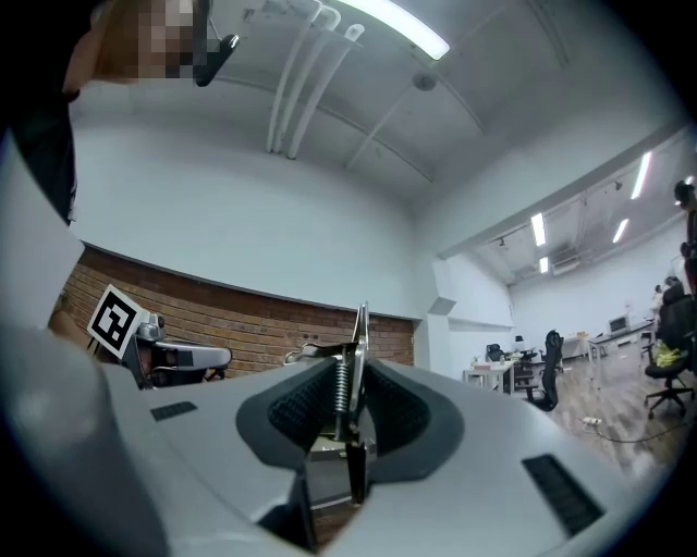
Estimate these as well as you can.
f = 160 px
Prompt: What depth does the camera see the spot at pixel (340, 317) at?
Options: 51 cm | 82 cm | 130 cm
Response: 130 cm

Prompt: How far is the spot at pixel (389, 141) from the spot at pixel (488, 264)?
Options: 388 cm | 226 cm
Response: 388 cm

Prompt: depth from camera for the spot at pixel (389, 141)
Options: 160 cm | 110 cm
Response: 160 cm

Prompt: Looking at this photo, what's the depth of the spot at pixel (488, 264)?
Options: 355 cm | 165 cm | 76 cm
Response: 355 cm

